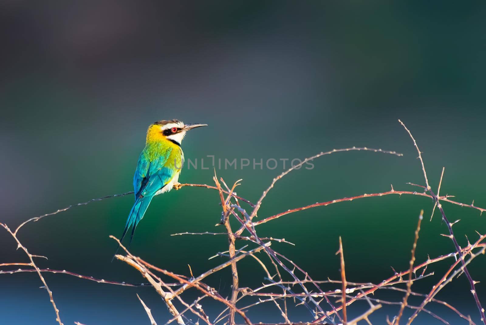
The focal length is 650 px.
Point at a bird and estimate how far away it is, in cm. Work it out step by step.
Location: (157, 167)
Endpoints: (120, 242), (178, 120)
Apparent size = √((178 - 120)² + (242 - 120)²) = 135 px
True size ≈ 17.0 cm
Distance from the camera = focal length × true size / apparent size = 650 × 17.0 / 135 = 81.9 cm
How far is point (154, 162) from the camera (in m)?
0.81
